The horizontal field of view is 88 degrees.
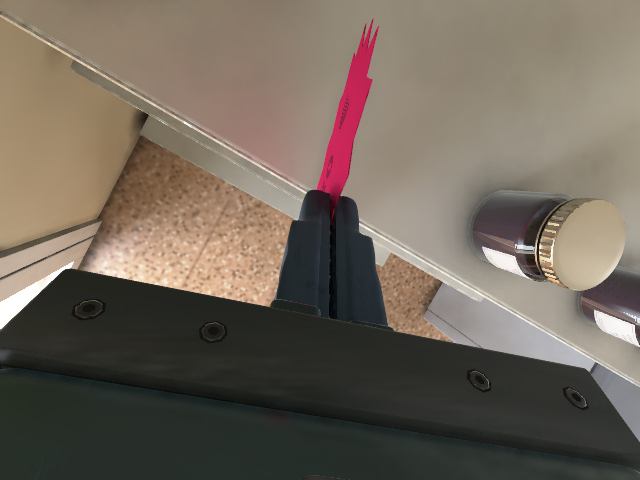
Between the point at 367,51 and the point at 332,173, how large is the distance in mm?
53

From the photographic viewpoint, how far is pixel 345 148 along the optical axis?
133 mm

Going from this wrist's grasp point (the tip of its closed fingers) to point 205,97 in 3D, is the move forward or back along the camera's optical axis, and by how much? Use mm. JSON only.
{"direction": "forward", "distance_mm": 87}

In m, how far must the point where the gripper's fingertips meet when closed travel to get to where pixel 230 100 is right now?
0.145

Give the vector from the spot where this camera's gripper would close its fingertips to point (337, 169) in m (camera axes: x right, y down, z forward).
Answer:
(0.004, -0.018, -0.008)

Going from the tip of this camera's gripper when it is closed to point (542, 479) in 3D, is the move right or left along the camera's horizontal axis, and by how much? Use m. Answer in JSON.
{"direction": "right", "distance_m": 0.030}

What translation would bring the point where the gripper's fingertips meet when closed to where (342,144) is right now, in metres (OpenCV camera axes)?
(0.007, -0.029, -0.006)

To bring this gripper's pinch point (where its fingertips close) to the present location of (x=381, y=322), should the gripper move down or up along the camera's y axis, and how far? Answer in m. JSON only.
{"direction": "down", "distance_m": 0.034}

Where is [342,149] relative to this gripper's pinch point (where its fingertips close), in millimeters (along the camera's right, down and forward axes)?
(6, -26, -10)

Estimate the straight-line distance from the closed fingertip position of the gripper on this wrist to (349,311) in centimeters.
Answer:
7.1

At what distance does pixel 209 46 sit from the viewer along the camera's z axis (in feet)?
0.766

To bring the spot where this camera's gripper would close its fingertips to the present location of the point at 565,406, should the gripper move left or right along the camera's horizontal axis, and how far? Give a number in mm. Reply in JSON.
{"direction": "right", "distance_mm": 44}

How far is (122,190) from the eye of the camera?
1.218 meters

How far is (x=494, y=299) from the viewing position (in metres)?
0.341

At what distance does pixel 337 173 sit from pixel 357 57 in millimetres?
64

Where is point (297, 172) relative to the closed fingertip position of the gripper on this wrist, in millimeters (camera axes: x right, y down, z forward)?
(-21, -41, 113)

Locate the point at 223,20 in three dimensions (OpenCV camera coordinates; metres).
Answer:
(-0.067, -0.153, 0.232)

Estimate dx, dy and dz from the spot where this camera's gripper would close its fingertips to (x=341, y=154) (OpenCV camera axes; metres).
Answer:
(0.006, -0.024, -0.010)

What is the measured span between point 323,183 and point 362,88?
3.11 inches

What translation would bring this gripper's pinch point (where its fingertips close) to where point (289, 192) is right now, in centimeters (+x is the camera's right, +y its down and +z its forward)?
(-6.6, -8.5, 53.5)
